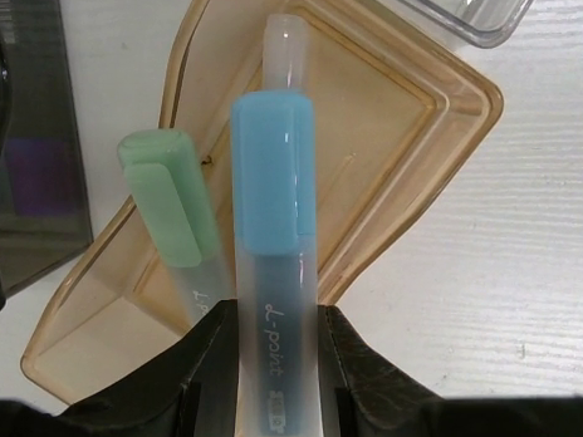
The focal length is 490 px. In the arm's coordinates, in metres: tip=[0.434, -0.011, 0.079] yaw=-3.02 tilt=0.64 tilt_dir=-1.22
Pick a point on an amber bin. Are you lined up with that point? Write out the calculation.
Amber bin: at (402, 108)
Where the gripper would land, going straight down: (279, 312)
Error right in the image ≈ 0.036 m
Error up in the image ≈ 0.061 m
Image right, in the arm's axes = (cos(yaw), sin(yaw)) = (cos(-3.02), sin(-3.02)) = (-0.993, -0.121)
Image up, in the arm's axes = (-sin(yaw), cos(yaw)) = (0.121, -0.993)
Move = error right × image right + error up × image up = 0.036 × (-0.993, -0.121) + 0.061 × (0.121, -0.993) = (-0.028, -0.065) m
Goal = tip + move = (0.434, -0.011) + (-0.028, -0.065) = (0.406, -0.076) m
Distance to move = √((-0.028)² + (-0.065)²) = 0.071 m
Lined up (within 0.02 m)? 0.071 ≥ 0.02, so no
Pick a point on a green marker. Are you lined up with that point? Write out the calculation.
Green marker: at (160, 161)
Where the gripper would land, going straight down: (279, 312)
Error right in the image ≈ -0.036 m
Error up in the image ≈ 0.045 m
Image right, in the arm's axes = (cos(yaw), sin(yaw)) = (cos(-3.02), sin(-3.02)) = (-0.993, -0.121)
Image up, in the arm's axes = (-sin(yaw), cos(yaw)) = (0.121, -0.993)
Move = error right × image right + error up × image up = -0.036 × (-0.993, -0.121) + 0.045 × (0.121, -0.993) = (0.041, -0.040) m
Goal = tip + move = (0.434, -0.011) + (0.041, -0.040) = (0.475, -0.051) m
Distance to move = √(0.041² + (-0.040)²) = 0.057 m
Lined up (within 0.02 m)? 0.057 ≥ 0.02, so no
